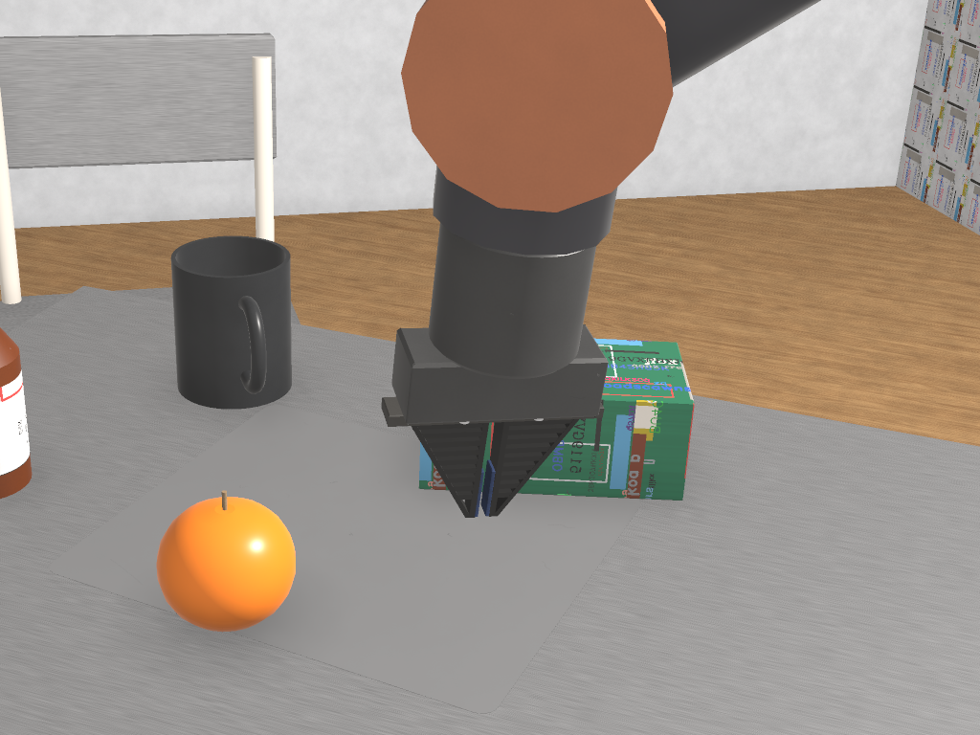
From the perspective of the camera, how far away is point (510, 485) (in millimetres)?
652

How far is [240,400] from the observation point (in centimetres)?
94.6

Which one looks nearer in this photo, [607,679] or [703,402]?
[607,679]

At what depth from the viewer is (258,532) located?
0.70 m

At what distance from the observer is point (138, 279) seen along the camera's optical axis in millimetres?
3423

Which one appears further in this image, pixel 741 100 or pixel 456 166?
pixel 741 100

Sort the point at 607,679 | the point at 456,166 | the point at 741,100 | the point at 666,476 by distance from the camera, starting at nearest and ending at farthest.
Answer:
the point at 456,166 → the point at 607,679 → the point at 666,476 → the point at 741,100

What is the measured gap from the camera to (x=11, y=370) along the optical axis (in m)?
0.81

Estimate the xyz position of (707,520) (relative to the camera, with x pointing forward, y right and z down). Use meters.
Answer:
(0.848, 0.130, 0.091)

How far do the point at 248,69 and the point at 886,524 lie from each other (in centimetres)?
145.6

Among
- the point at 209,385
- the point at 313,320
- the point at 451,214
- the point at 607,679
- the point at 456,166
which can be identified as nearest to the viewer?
the point at 456,166

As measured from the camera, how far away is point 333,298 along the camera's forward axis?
337.9 cm

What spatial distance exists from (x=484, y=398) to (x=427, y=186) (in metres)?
3.41

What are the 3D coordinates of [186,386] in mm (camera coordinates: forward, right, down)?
(954, -205, 13)

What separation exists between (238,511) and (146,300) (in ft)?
1.45

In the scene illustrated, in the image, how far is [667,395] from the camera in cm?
84.5

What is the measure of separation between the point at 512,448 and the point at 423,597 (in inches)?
6.12

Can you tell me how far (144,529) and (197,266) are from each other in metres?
0.23

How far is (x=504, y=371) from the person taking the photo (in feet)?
1.92

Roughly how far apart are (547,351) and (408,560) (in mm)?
246

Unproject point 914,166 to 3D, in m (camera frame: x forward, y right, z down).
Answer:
(4.311, 1.292, -0.613)

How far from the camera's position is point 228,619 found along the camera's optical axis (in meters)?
0.70

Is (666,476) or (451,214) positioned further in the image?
(666,476)
